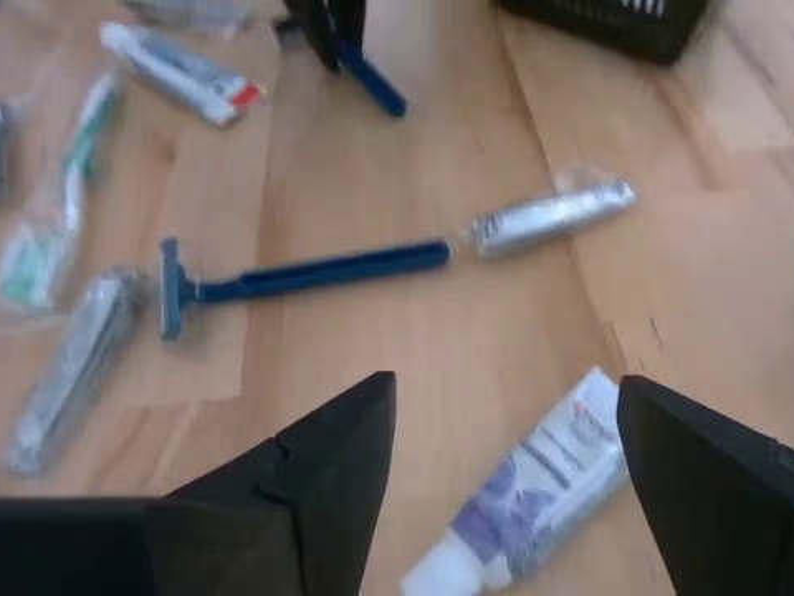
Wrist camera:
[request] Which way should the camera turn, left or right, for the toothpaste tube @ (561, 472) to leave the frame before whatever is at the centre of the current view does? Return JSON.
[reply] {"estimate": "left"}
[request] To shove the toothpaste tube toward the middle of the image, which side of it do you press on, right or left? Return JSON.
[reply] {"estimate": "right"}
